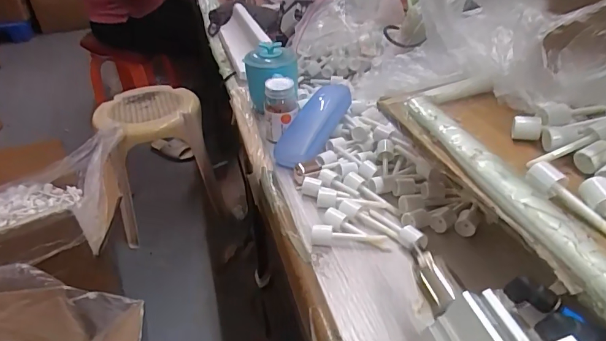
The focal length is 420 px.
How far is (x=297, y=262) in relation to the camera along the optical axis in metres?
0.407

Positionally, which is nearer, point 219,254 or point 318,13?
point 318,13

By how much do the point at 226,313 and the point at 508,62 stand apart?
112.6 centimetres

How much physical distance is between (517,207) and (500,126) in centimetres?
13.6

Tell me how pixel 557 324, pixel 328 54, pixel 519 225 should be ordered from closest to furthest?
pixel 557 324, pixel 519 225, pixel 328 54

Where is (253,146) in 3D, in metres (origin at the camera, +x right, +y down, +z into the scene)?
(-0.068, -0.033, 0.583)

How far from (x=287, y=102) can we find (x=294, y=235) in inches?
8.30

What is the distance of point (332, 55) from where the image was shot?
74.9 cm

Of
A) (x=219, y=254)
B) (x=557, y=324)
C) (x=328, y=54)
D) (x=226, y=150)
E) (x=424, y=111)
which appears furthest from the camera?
(x=226, y=150)

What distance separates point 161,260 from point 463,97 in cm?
121.0

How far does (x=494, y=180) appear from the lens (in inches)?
12.75

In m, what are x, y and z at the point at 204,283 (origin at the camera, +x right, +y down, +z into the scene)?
(-0.316, 0.361, 1.354)

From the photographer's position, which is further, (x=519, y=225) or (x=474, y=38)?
(x=474, y=38)

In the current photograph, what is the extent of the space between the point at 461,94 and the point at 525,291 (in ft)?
0.855

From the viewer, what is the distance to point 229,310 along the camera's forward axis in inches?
50.36

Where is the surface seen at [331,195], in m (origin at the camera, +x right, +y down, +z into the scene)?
(0.032, 0.029, 0.474)

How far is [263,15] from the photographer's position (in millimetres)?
1155

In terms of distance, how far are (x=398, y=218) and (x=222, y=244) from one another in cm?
115.6

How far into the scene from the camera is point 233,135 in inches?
69.51

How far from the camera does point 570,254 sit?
0.259 m

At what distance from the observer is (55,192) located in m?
1.189

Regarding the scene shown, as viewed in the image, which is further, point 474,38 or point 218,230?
point 218,230

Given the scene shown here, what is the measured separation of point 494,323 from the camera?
244mm
